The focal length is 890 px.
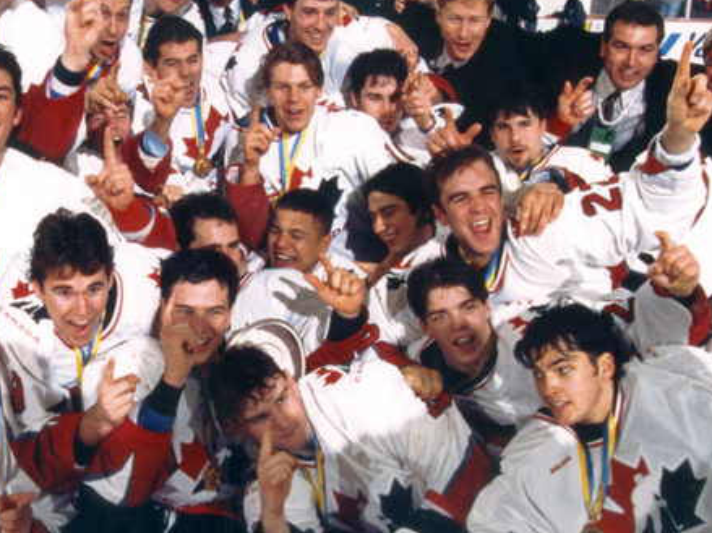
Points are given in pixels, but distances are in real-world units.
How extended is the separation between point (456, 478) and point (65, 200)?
5.33 feet

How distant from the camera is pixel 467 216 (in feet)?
10.4

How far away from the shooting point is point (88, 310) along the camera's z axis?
2582 millimetres

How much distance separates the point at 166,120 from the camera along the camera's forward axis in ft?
11.9

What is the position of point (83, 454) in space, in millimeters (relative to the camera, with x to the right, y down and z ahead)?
(-729, 506, 2327)

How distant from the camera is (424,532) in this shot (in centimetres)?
245

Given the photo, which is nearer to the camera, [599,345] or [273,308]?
[599,345]

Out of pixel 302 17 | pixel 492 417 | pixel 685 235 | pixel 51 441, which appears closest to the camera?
pixel 51 441

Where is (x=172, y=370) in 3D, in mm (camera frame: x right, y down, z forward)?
(-481, 273, 2308)

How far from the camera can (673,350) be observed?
272 centimetres

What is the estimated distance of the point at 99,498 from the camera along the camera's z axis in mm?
2487

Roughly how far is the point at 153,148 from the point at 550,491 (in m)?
2.05

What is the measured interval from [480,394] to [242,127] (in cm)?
200

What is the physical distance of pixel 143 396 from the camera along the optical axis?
2.61 meters

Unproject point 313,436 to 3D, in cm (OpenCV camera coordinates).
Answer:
(-13, 48, 257)

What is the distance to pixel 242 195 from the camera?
11.6 feet

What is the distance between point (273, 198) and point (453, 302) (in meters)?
1.37

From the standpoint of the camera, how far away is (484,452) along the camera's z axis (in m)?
2.74

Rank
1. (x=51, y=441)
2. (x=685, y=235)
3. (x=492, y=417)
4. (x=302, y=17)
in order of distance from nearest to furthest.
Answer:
(x=51, y=441) < (x=492, y=417) < (x=685, y=235) < (x=302, y=17)

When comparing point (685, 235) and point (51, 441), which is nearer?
point (51, 441)

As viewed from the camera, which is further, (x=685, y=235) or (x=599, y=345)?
(x=685, y=235)

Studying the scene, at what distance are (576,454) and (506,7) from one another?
3477 mm

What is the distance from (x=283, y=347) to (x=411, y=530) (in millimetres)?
673
